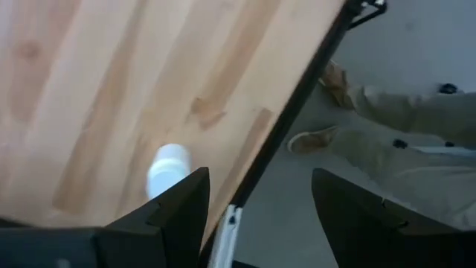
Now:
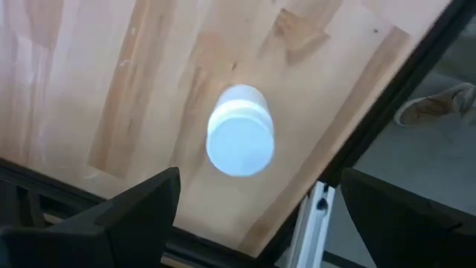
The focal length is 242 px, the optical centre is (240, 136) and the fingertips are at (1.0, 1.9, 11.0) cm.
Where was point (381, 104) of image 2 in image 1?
[262, 154]
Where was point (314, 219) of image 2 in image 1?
[227, 231]
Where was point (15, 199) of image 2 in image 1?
out of view
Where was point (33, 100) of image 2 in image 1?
[6, 159]
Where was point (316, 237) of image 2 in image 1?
[228, 244]
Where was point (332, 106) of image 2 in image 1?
[232, 155]
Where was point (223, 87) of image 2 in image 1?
[159, 145]
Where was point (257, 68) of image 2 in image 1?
[182, 132]
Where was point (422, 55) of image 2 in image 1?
[281, 125]
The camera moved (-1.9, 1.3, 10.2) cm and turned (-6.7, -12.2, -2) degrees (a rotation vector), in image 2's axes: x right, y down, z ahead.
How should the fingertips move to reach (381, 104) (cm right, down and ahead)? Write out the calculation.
In image 1: (262, 154)
Lens distortion: small
Corrected for the turn = (262, 154) rotated by (6.7, 12.2, 2) degrees = (316, 127)
Shift in x = 316 - 381 = -65 px
Pixels from centre = 316 - 240 = 76 px
Depth = (focal length * move right - pixels from centre * move ahead) / shift = (242 * (-1.9) - 76 * 10.2) / (-65) = (-459.8 - 775.2) / (-65) = -1235 / (-65) = 19.0 cm
Right of the camera: about 11.2 cm
Down from the camera: about -2.5 cm
Offset = (right, down, depth) - fingertips = (11.2, -2.5, 19.0) - (1.0, 1.9, 11.0) = (10.2, -4.4, 8.0) cm
Is that point where the fingertips would close? no
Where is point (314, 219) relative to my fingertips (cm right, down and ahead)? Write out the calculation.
In image 1: (227, 231)
Lens distortion: small
Corrected for the turn = (227, 231) rotated by (6.7, 12.2, 2) degrees = (276, 201)
Shift in x = 276 - 314 = -38 px
Pixels from centre = 276 - 240 = 36 px
Depth = (focal length * move right - pixels from centre * move ahead) / shift = (242 * (-1.9) - 36 * 10.2) / (-38) = (-459.8 - 367.2) / (-38) = -827 / (-38) = 21.8 cm
Right of the camera = (x - centre x) * depth / focal length = (314 - 240) * 21.8 / 242 = 6.7 cm
Down from the camera = (y - centre y) * depth / focal length = (219 - 136) * 21.8 / 242 = 7.5 cm
Offset = (right, down, depth) - fingertips = (6.7, 7.5, 21.8) - (1.0, 1.9, 11.0) = (5.7, 5.6, 10.8) cm
Is that point where the fingertips would close? no
